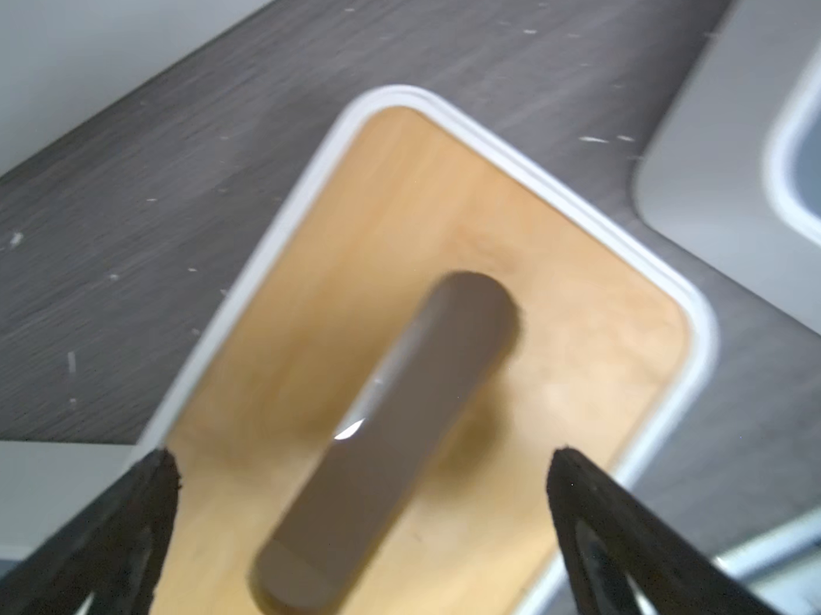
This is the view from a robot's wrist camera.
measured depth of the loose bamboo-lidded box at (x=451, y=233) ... 4.2 inches
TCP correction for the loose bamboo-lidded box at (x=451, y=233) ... right 1.0 inches, up 1.8 inches
